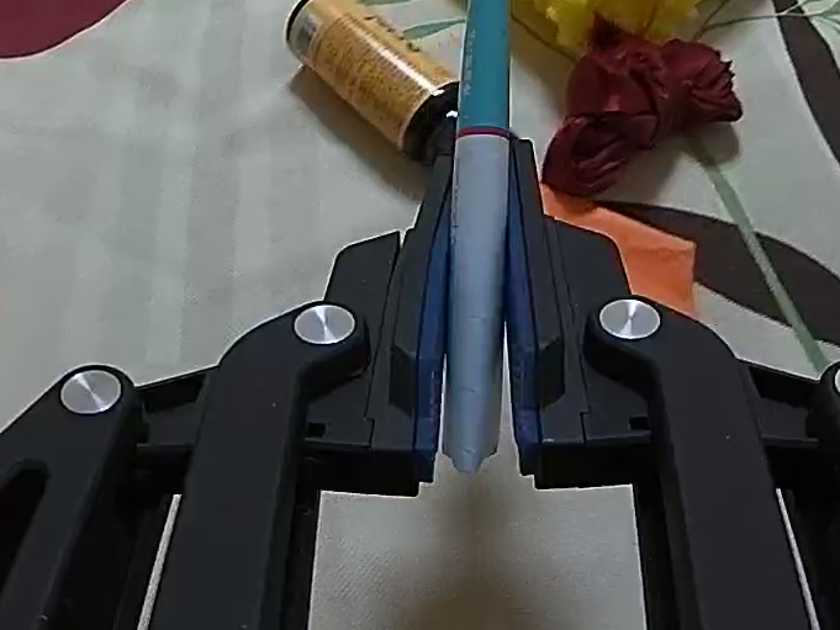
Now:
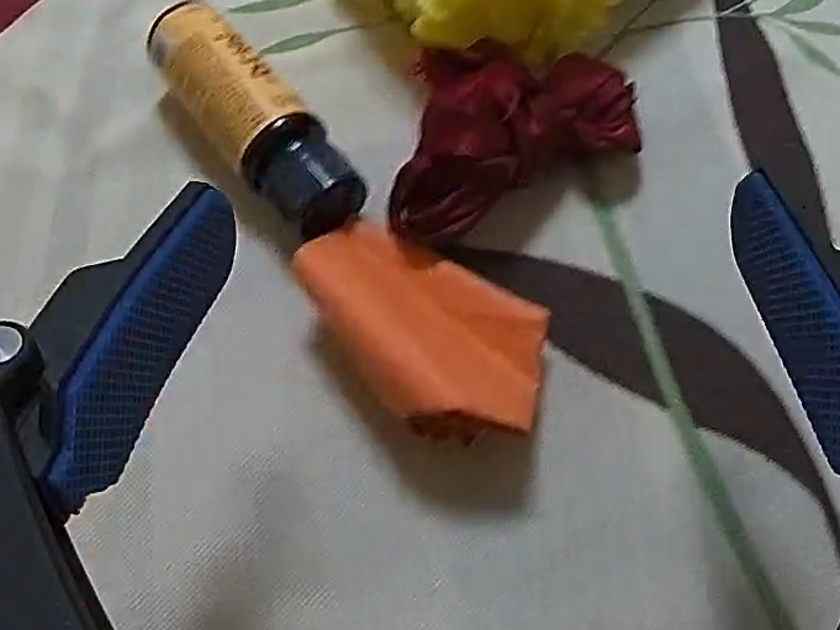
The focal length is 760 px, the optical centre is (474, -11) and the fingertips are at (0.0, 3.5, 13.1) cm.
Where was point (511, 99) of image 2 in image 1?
[656, 65]
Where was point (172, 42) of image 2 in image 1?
[319, 23]
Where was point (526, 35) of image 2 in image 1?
[643, 21]
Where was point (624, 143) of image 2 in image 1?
[729, 112]
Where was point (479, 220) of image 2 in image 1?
[620, 175]
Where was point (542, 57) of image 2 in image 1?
[656, 39]
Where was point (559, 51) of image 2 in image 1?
[664, 37]
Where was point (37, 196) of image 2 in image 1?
[170, 172]
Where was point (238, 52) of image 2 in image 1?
[388, 32]
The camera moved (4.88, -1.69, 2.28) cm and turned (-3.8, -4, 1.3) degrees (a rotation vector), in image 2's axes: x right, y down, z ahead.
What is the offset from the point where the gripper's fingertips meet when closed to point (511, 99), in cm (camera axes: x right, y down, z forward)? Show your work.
In image 1: (656, 65)
Lens distortion: small
With the camera's turn undone = (656, 65) rotated by (3.8, 4, -1.3) degrees = (713, 11)
Shift in x = 713 − 511 = 202 px
Pixels from centre = 713 − 474 = 239 px
Depth = (focal length × move right − pixels from centre × move ahead) / shift = (760 × 4.88 − 239 × 2.28) / 202 = (3708.8 − 544.92) / 202 = 3163.88 / 202 = 15.7 cm
Right of the camera = (x − centre x) × depth / focal length = (511 − 474) × 15.7 / 760 = 0.8 cm
Down from the camera = (y − centre y) × depth / focal length = (99 − (-11)) × 15.7 / 760 = 2.3 cm
Offset = (right, down, depth) − fingertips = (0.8, 2.3, 15.7) − (0.0, 3.5, 13.1) = (0.8, -1.2, 2.6) cm
Between the fingers? no
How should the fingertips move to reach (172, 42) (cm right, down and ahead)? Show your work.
In image 1: (319, 23)
Lens distortion: too large to triangulate
Estimated depth ≈ 17.9 cm
Right of the camera ≈ -7.6 cm
Down from the camera ≈ 1.3 cm
Offset = (right, down, depth) − fingertips = (-7.6, 1.3, 17.9) − (0.0, 3.5, 13.1) = (-7.6, -2.2, 4.8) cm
Between the fingers? no
